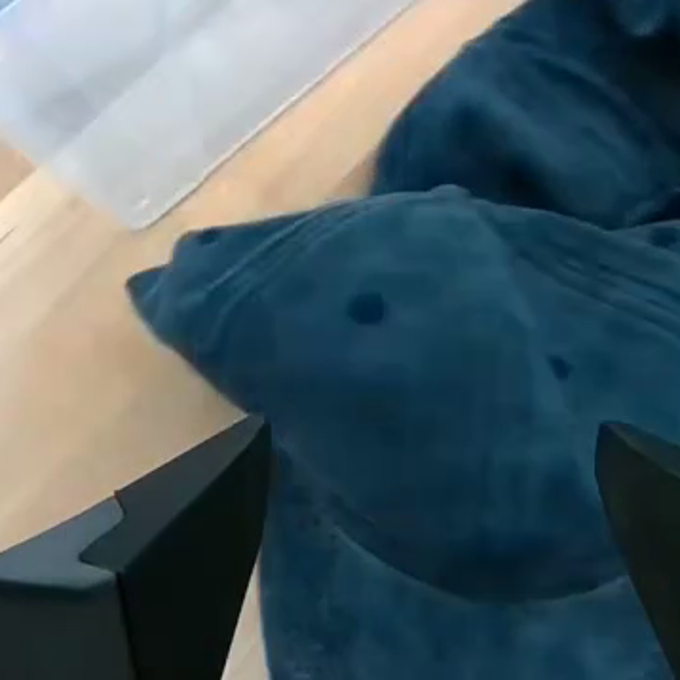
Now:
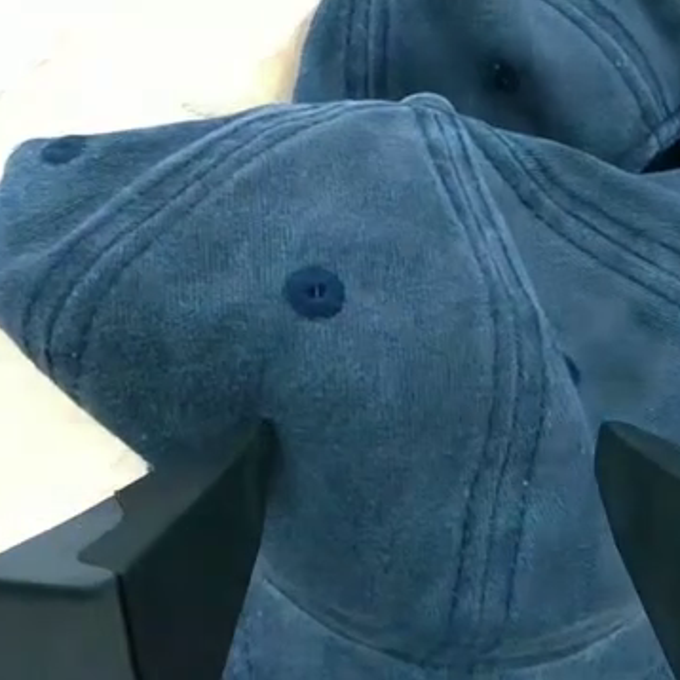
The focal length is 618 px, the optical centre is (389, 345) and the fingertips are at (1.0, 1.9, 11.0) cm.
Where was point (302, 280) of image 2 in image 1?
[360, 303]
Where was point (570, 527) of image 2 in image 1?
[563, 468]
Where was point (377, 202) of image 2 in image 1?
[411, 254]
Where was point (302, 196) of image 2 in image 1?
[359, 252]
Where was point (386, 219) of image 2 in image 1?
[417, 264]
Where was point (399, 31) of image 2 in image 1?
[439, 150]
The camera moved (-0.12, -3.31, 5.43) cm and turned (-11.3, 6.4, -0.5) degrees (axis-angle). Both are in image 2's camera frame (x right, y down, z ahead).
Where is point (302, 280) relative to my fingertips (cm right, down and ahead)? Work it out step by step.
In image 1: (360, 303)
Lens distortion: small
With the camera's turn undone = (360, 303) rotated by (11.3, -6.4, 0.5) degrees = (289, 175)
Disparity in y = 175 − 280 = -105 px
Pixels from centre = 175 − 345 = -170 px
Depth = (focal length × move down − pixels from centre × move ahead) / disparity = (618 × (-3.31) − (-170) × 5.43) / (-105) = (-2045.58 − (-923.1)) / (-105) = -1122.48 / (-105) = 10.7 cm
Right of the camera = (x − centre x) × depth / focal length = (302 − 389) × 10.7 / 618 = -1.5 cm
Down from the camera = (y − centre y) × depth / focal length = (280 − 345) × 10.7 / 618 = -1.1 cm
Offset = (right, down, depth) − fingertips = (-1.5, -1.1, 10.7) − (1.0, 1.9, 11.0) = (-2.5, -3.0, -0.3) cm
Would closing now pinch that exact spot? no
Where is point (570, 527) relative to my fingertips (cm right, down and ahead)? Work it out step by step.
In image 1: (563, 468)
Lens distortion: small
With the camera's turn undone = (563, 468) rotated by (11.3, -6.4, 0.5) degrees = (487, 344)
Disparity in y = 344 − 527 = -183 px
Pixels from centre = 344 − 345 = -1 px
Depth = (focal length × move down − pixels from centre × move ahead) / disparity = (618 × (-3.31) − (-1) × 5.43) / (-183) = (-2045.58 − (-5.43)) / (-183) = -2040.15 / (-183) = 11.1 cm
Right of the camera = (x − centre x) × depth / focal length = (570 − 389) × 11.1 / 618 = 3.3 cm
Down from the camera = (y − centre y) × depth / focal length = (527 − 345) × 11.1 / 618 = 3.3 cm
Offset = (right, down, depth) − fingertips = (3.3, 3.3, 11.1) − (1.0, 1.9, 11.0) = (2.3, 1.4, 0.1) cm
Would closing now pinch that exact spot? maybe
